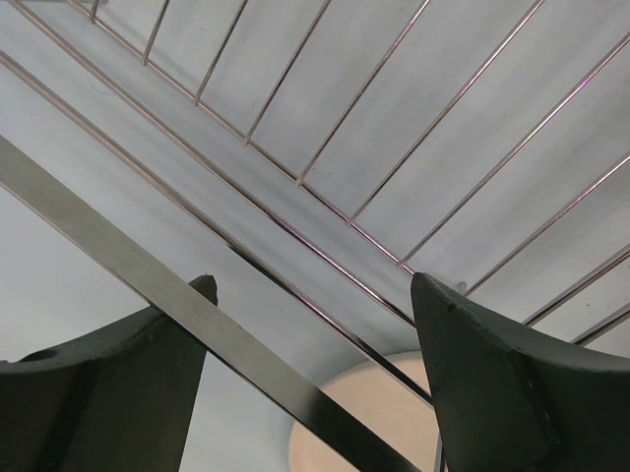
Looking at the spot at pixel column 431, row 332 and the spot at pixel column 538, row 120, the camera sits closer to the spot at pixel column 431, row 332.
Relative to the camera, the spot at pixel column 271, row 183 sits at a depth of 19.8 cm.
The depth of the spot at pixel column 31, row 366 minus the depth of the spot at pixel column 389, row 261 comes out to -13.4 cm.
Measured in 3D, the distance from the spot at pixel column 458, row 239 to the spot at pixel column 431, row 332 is 7.1 cm.
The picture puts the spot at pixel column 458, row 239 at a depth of 18.3 cm.
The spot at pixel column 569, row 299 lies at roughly 17.8 cm from the camera.
